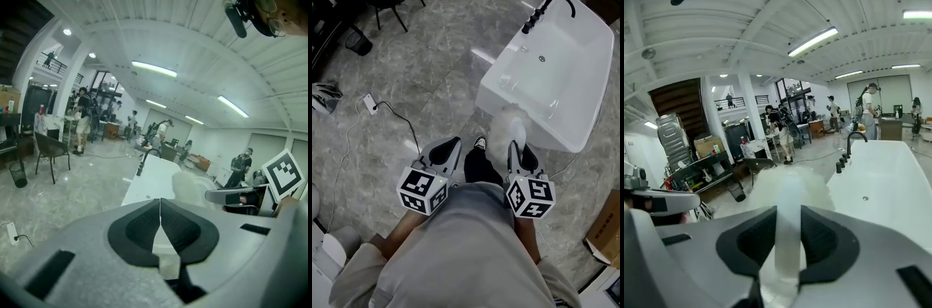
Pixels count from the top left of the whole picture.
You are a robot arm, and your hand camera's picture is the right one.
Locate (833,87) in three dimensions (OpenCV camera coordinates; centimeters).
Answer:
(307.8, -389.5, 489.1)

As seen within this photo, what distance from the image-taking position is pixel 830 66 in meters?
3.119

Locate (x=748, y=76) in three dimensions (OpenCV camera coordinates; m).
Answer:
(-0.815, -2.028, 2.346)

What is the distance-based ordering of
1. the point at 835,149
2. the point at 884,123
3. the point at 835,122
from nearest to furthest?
the point at 884,123, the point at 835,149, the point at 835,122

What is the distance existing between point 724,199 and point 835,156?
258.8cm

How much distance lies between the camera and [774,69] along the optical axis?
113.59 inches

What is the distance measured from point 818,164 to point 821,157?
36.6 centimetres

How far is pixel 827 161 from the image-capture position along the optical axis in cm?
217.0

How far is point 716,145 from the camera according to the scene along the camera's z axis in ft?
6.633

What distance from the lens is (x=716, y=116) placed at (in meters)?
2.217

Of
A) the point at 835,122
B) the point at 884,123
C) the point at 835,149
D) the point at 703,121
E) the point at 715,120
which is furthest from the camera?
the point at 835,122

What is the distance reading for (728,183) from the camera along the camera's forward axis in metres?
2.444

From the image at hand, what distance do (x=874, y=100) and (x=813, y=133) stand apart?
3.622 meters

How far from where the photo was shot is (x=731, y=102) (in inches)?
299.81

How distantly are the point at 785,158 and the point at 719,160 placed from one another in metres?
1.682

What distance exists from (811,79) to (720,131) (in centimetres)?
455.6

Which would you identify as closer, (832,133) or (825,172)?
(825,172)

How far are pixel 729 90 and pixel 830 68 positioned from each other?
743.9 centimetres

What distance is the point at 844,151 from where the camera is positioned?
2.337 metres

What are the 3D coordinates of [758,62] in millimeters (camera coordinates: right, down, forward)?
(-609, -2514, 2334)

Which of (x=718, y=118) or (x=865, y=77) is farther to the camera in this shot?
(x=865, y=77)

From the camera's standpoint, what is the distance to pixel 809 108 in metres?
5.552

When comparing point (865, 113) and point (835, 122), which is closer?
point (865, 113)
